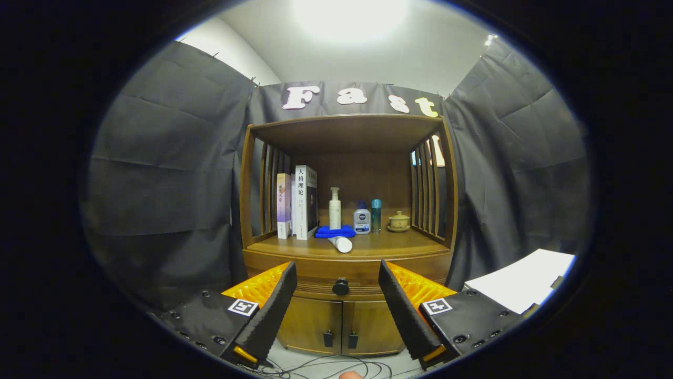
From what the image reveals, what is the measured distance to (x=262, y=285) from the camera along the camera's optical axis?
3.79 inches

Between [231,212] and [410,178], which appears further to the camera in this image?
[231,212]

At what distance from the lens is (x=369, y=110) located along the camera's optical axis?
113.4 cm

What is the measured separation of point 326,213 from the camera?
722 millimetres

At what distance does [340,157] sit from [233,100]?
0.998 metres

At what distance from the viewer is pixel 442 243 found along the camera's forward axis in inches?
15.56

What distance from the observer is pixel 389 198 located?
2.332ft

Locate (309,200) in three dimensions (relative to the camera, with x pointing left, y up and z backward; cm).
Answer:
(10.4, -1.7, -57.3)

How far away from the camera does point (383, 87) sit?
1186 mm

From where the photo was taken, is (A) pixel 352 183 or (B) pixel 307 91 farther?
(B) pixel 307 91

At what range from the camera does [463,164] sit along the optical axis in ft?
3.348

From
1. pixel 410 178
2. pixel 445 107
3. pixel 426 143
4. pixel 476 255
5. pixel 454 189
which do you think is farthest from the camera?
pixel 445 107

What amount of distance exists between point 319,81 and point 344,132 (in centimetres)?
112.0

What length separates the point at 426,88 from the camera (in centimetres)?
126.7

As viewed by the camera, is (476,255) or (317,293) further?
(476,255)

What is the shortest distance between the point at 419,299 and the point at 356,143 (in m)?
0.601

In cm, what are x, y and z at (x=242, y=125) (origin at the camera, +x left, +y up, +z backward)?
(70.0, 58.7, -99.2)

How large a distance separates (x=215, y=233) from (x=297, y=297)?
0.687 metres

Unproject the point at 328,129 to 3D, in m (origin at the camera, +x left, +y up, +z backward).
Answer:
(0.034, 0.228, -0.474)

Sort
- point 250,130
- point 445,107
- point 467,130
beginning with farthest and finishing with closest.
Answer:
point 445,107 > point 467,130 > point 250,130

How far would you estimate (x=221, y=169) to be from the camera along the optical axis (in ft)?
2.747

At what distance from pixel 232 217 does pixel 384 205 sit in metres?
0.836

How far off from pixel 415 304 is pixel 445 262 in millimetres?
361
